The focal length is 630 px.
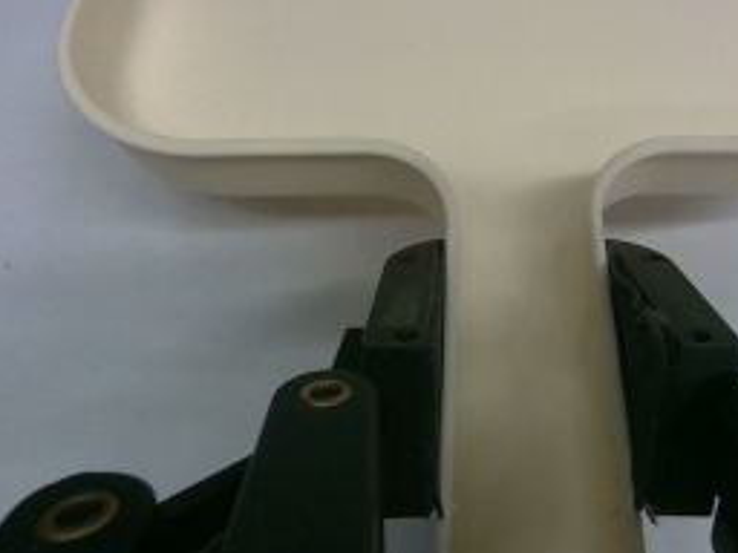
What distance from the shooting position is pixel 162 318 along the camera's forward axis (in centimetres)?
14.7

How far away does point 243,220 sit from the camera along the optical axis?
155 mm

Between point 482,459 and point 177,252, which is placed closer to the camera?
point 482,459

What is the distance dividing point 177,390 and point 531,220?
3.24 inches

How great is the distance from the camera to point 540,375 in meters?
0.10

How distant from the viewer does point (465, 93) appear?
13.7cm

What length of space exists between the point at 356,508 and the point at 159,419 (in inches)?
3.66

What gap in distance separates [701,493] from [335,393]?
0.04 m

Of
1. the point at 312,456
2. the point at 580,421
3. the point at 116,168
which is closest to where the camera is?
the point at 312,456

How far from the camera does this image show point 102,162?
0.544 ft

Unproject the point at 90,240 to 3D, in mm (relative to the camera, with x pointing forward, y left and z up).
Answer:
(156, 64, 8)

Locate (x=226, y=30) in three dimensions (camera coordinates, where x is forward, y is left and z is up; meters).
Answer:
(0.146, 0.032, 0.056)

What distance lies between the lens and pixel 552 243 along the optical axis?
110 mm

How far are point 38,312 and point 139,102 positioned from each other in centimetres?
5.3

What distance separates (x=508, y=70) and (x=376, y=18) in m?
0.03

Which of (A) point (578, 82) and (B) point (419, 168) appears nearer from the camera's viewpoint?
(B) point (419, 168)

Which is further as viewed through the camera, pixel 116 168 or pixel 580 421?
pixel 116 168

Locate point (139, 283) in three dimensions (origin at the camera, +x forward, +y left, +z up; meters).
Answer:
(0.151, 0.051, -0.002)

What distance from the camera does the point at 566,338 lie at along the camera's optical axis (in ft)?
0.32

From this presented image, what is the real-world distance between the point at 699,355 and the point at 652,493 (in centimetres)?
1.9

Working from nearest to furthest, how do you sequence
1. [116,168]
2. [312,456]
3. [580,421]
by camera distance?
1. [312,456]
2. [580,421]
3. [116,168]

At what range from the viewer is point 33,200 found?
16.2cm

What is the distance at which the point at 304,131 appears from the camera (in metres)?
0.13
